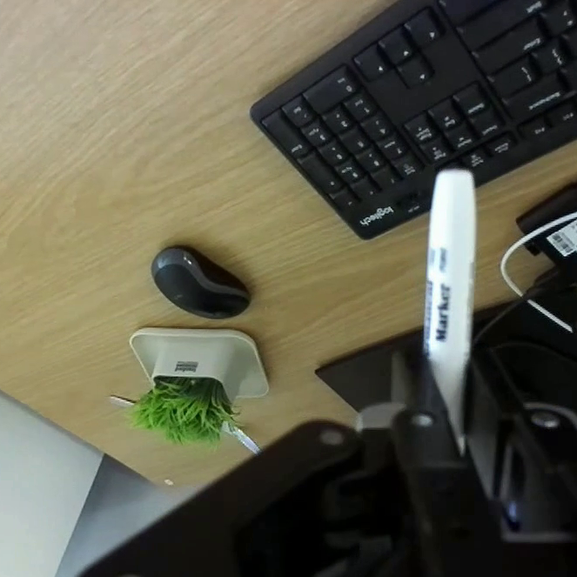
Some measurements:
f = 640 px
After the wrist spins the camera 360 degrees about its viewing axis, where does the black mouse appear, left or right?
A: right
B: left
B: left
Should a rope on the black keyboard at [464, 83] be pulled leftwards to centre it in the frame?
A: no
B: yes
B: yes
